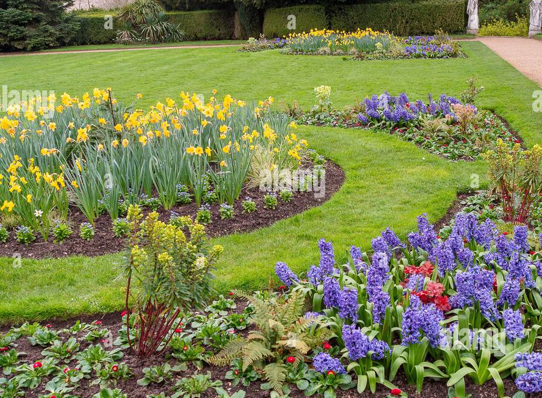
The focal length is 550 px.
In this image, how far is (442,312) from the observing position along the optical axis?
3.26 m

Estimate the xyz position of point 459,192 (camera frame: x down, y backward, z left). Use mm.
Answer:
(-66, -5703, -1973)

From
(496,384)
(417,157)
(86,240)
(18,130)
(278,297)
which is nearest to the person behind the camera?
(496,384)

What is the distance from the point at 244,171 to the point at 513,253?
2.68m

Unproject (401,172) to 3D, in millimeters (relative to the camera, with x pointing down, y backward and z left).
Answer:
(-305, -6325, -1510)

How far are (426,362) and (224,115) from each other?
330 cm

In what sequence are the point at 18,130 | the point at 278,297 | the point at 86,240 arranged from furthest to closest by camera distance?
the point at 18,130
the point at 86,240
the point at 278,297

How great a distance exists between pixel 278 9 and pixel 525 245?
21.9 metres

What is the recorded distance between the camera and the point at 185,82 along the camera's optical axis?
1289cm

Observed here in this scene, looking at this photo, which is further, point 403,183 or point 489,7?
point 489,7

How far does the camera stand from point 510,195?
4.69 metres

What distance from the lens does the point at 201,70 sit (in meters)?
14.7

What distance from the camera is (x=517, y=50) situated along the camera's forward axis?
645 inches

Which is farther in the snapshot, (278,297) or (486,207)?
(486,207)

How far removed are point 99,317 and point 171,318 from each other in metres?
0.84

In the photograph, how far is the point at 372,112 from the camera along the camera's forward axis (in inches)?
328

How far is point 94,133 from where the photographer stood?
5873 millimetres

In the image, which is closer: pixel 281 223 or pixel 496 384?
pixel 496 384

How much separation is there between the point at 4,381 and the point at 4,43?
959 inches

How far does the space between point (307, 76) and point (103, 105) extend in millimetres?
7656

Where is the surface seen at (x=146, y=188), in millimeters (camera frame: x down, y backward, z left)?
(-100, -5327, 1181)

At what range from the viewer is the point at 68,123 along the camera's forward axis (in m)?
5.89

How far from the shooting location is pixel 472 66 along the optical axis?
13.4m
